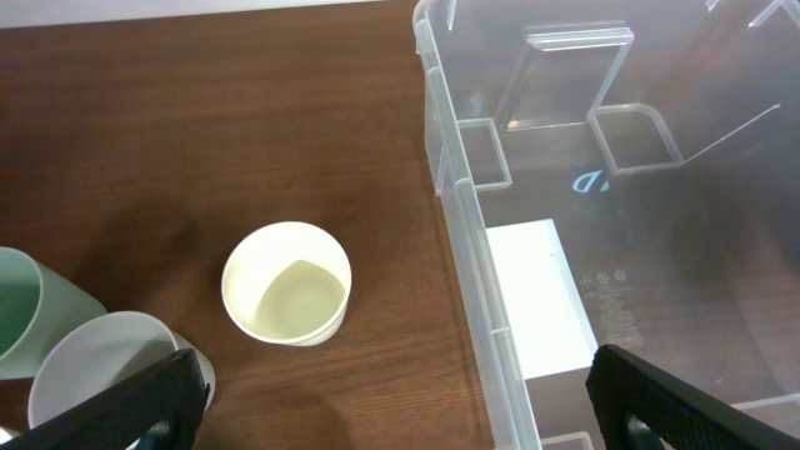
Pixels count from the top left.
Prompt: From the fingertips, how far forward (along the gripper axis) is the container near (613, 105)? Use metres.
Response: 0.346

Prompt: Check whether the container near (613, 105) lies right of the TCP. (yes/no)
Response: yes

